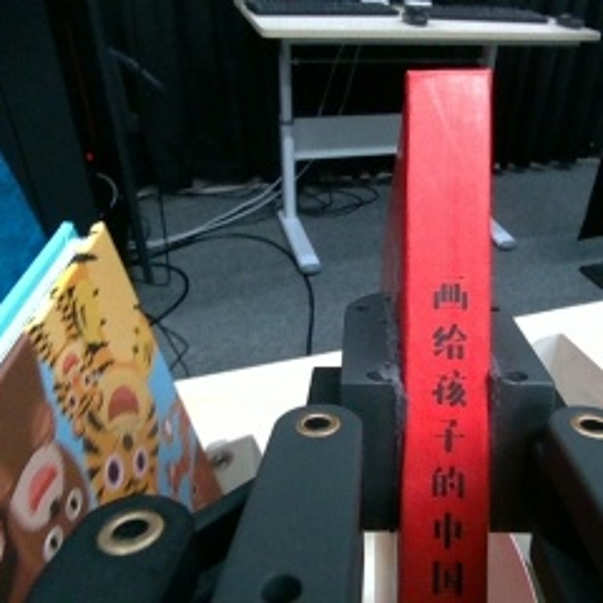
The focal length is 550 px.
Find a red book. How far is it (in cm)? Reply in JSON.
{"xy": [438, 280], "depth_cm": 7.9}
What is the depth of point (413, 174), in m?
0.08
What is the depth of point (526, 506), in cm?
8.0
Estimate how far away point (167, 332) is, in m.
1.53
